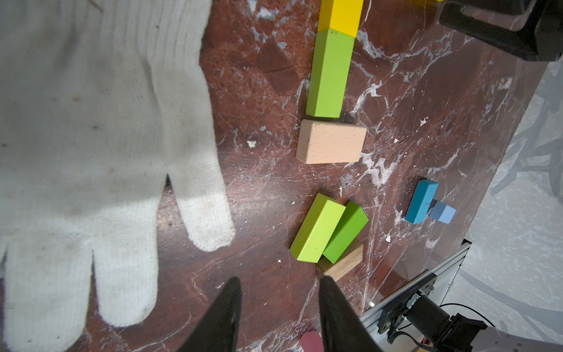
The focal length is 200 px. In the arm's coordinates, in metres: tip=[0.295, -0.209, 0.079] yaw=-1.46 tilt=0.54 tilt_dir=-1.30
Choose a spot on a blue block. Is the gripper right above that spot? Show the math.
Blue block: pixel (427, 187)
Where the gripper would land: (234, 216)
Offset right in the image ≈ 0.264 m
Offset up in the image ≈ -0.036 m (measured parallel to the ground, though from here the point appears above the landing spot)
Image right, in the arm's axes = (cos(yaw), sin(yaw)) = (cos(-1.46), sin(-1.46)) = (0.111, -0.994)
Image up, in the arm's axes = (-sin(yaw), cos(yaw)) = (0.994, 0.111)
Move = offset right × image right + offset up × image up = 0.264 × (0.111, -0.994) + (-0.036) × (0.994, 0.111) = (-0.006, -0.266) m
New position = tip + move = (0.295, -0.209) + (-0.006, -0.266) = (0.289, -0.475) m
Distance to move = √((-0.006)² + (-0.266)²) = 0.266 m
Lined up (within 0.02 m)? 0.266 ≥ 0.02, so no
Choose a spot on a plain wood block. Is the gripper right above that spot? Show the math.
Plain wood block: pixel (331, 142)
Where the gripper would land: (234, 216)
Offset right in the image ≈ 0.077 m
Offset up in the image ≈ 0.047 m
Image right, in the arm's axes = (cos(yaw), sin(yaw)) = (cos(-1.46), sin(-1.46)) = (0.111, -0.994)
Image up, in the arm's axes = (-sin(yaw), cos(yaw)) = (0.994, 0.111)
Move = offset right × image right + offset up × image up = 0.077 × (0.111, -0.994) + 0.047 × (0.994, 0.111) = (0.055, -0.071) m
New position = tip + move = (0.295, -0.209) + (0.055, -0.071) = (0.350, -0.280) m
Distance to move = √(0.055² + (-0.071)²) = 0.090 m
Lined up (within 0.02 m)? 0.090 ≥ 0.02, so no
